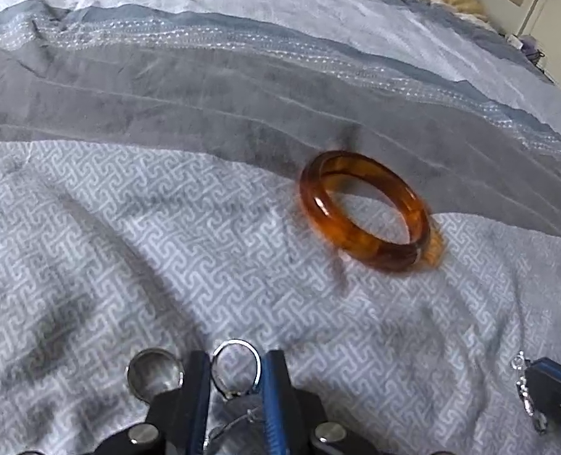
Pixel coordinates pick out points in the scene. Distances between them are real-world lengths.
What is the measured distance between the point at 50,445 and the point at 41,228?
0.088m

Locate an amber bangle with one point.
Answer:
(366, 211)

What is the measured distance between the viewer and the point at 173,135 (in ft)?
0.632

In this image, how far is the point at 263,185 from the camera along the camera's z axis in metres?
0.183

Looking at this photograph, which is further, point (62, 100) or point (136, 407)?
point (62, 100)

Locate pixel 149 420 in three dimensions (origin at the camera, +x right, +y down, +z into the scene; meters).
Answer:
(-0.030, 0.045, 0.076)

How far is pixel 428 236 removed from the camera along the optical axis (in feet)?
0.634

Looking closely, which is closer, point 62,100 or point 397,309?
point 397,309

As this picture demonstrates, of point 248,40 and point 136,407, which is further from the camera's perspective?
point 248,40

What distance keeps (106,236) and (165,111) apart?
0.315 feet

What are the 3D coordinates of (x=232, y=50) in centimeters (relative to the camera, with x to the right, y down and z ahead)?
(-3.6, -14.7, 28.8)

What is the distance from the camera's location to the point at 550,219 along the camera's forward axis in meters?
0.261

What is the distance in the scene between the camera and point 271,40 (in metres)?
0.328

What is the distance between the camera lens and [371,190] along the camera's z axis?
0.693ft

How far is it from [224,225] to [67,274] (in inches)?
2.72

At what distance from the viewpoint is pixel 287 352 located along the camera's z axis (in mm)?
135

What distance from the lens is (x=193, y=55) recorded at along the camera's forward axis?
26.6cm

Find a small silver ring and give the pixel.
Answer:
[236,364]

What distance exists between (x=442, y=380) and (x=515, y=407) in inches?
2.05
